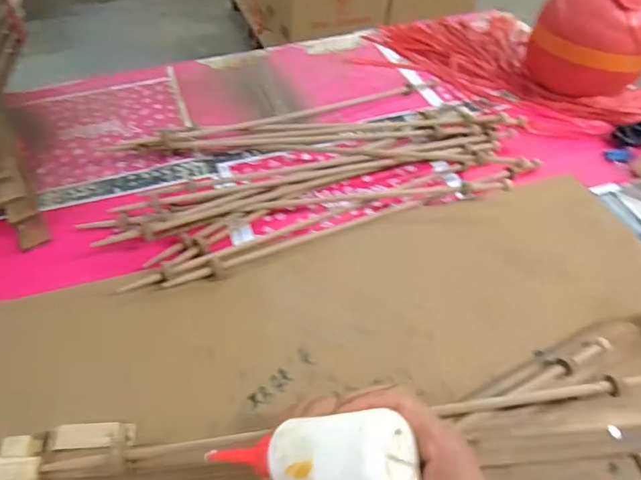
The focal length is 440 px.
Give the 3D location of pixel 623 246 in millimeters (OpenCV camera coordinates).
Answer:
(445, 10, 723)

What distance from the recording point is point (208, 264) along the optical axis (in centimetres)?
63.1

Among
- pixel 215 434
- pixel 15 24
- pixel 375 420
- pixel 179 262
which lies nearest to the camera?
pixel 375 420

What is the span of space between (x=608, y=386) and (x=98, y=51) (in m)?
2.47

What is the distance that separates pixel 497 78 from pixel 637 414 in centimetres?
68.3

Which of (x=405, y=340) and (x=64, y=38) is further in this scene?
(x=64, y=38)

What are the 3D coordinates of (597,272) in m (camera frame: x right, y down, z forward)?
(0.388, 0.046, 0.688)

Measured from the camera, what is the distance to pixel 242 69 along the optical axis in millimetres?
972

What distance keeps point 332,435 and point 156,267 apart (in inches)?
16.32

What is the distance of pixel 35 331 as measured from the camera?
20.93 inches

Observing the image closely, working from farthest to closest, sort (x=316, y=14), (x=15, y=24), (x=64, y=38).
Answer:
(x=64, y=38) → (x=316, y=14) → (x=15, y=24)

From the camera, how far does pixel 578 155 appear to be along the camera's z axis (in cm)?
87.9

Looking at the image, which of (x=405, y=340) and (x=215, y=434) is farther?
(x=405, y=340)

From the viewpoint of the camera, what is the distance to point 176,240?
0.70 meters

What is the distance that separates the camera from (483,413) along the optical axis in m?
0.54

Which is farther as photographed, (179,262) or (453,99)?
(453,99)

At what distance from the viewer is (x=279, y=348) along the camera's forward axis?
586 mm

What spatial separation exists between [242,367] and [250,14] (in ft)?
6.17

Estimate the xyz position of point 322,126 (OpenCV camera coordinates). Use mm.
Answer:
(-2, -222, 883)

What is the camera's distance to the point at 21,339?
20.49 inches

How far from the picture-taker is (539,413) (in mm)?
560

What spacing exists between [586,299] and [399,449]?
0.48 metres

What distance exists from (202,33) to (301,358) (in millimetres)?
2237
